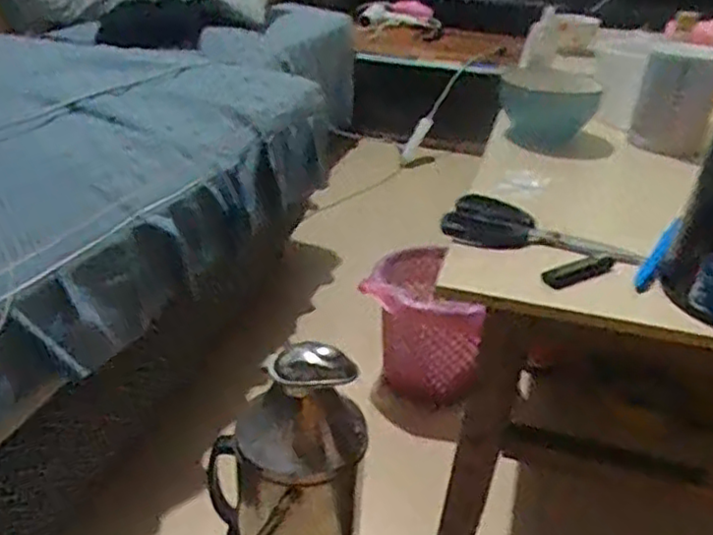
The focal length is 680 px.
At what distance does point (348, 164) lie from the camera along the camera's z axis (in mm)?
2206

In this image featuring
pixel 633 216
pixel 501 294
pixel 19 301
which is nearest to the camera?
pixel 501 294

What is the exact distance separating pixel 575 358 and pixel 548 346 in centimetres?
5.6

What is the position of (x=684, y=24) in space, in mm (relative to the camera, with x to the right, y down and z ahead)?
(546, -404, 1127)

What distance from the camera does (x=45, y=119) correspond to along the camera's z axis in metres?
1.11

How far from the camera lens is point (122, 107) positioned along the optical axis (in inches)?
48.10

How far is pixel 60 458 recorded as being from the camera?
0.83 m

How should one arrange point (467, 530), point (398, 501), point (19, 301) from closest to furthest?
point (19, 301)
point (467, 530)
point (398, 501)

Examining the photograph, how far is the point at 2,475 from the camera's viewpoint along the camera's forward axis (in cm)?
75.1

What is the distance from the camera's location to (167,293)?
3.277 ft

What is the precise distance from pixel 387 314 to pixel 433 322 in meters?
0.08

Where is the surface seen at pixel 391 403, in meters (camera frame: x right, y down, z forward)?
(0.064, 0.246, 1.224)

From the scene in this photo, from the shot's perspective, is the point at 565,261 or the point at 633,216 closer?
the point at 565,261

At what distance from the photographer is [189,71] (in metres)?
1.26

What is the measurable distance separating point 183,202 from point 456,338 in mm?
496

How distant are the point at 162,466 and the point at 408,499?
40.4 cm

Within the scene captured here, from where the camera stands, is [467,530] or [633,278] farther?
[467,530]

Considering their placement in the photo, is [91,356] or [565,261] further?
[91,356]

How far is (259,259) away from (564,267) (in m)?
1.06

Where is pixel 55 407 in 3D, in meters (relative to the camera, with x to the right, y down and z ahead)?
(-0.362, 0.169, 0.817)

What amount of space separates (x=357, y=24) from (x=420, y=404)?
1.61 meters

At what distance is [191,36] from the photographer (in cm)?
160.5

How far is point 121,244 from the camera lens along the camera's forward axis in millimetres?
889
